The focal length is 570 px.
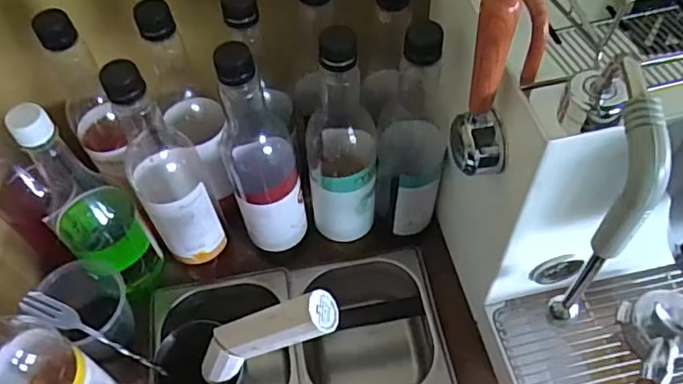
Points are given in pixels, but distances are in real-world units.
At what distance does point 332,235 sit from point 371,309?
93 mm

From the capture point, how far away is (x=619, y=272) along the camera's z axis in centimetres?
55.7

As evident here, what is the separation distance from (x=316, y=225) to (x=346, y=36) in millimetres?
255

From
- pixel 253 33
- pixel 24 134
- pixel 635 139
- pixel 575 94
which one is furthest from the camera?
pixel 253 33

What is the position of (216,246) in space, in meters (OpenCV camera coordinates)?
(-0.135, 0.059, 0.612)

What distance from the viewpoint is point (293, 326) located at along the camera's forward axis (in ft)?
1.458

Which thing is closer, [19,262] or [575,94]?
[575,94]

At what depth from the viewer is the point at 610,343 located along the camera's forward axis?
1.758 ft

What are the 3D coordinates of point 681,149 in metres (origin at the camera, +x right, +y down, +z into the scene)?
(0.225, -0.028, 0.380)

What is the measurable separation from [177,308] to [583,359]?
0.431 metres

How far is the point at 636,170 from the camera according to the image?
28.6cm

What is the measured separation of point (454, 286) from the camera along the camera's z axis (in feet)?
2.031

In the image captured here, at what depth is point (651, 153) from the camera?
0.279 meters

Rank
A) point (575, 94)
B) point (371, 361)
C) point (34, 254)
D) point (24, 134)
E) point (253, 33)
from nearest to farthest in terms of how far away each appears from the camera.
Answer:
1. point (575, 94)
2. point (24, 134)
3. point (253, 33)
4. point (34, 254)
5. point (371, 361)

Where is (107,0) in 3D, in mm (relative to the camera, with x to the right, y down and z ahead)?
(-218, -179, 531)

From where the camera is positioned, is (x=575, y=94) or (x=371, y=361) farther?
(x=371, y=361)

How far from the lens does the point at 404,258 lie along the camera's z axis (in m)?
0.654

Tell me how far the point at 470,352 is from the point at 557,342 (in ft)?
0.288

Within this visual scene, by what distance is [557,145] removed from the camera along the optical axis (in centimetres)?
35.7

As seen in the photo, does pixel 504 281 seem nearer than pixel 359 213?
Yes

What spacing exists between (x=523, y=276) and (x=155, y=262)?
399 millimetres

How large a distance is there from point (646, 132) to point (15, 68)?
55.3 centimetres

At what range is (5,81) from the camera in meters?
0.566
